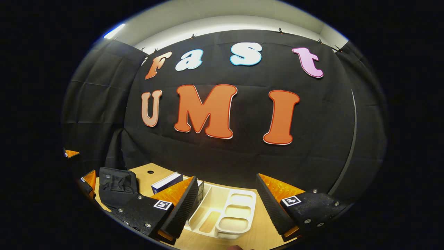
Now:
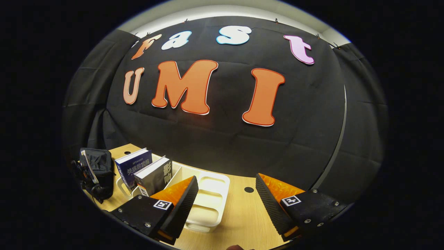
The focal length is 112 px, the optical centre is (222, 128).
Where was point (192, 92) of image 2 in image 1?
[215, 118]
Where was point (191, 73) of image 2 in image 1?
[212, 98]
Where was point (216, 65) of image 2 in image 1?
[236, 90]
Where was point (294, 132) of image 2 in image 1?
[310, 146]
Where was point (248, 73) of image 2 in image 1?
[266, 96]
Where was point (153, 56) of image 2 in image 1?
[168, 77]
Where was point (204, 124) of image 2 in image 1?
[228, 146]
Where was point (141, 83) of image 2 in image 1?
[160, 106]
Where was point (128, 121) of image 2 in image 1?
[149, 142]
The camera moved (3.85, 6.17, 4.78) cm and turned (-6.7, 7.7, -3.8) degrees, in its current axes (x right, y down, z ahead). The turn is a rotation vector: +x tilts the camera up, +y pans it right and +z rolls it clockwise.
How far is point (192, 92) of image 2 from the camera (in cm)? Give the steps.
In image 1: (215, 118)
Lens distortion: too large to triangulate
Depth ≈ 49.5 cm
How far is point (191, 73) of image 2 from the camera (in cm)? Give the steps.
In image 1: (212, 98)
Lens distortion: too large to triangulate
Depth ≈ 46.8 cm
